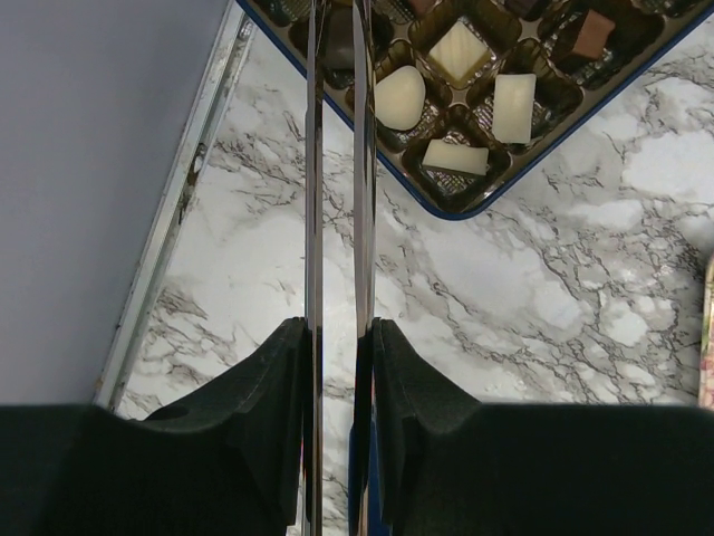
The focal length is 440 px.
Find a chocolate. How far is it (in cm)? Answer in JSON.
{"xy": [581, 44], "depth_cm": 21.0}
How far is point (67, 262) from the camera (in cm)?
28.3
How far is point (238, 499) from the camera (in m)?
0.064
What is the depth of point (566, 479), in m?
0.030
